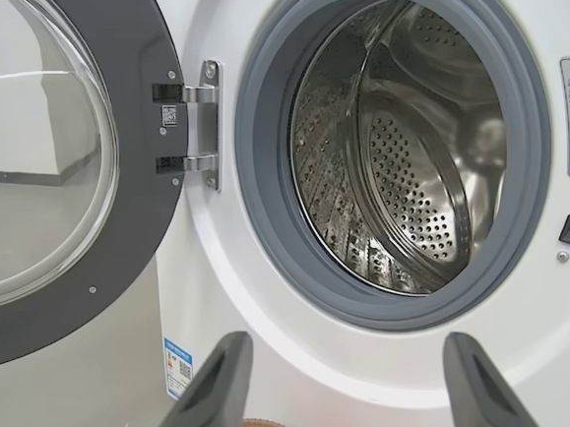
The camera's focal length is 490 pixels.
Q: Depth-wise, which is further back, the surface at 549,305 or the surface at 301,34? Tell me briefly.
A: The surface at 301,34, I'd say.
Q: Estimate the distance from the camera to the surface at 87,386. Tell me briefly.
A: 84.6 cm or so.
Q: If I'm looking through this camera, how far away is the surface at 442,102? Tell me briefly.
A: 78.8 cm.
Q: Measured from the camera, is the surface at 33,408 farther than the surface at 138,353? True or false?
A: false
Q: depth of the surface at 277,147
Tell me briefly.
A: Looks like 61.9 cm.
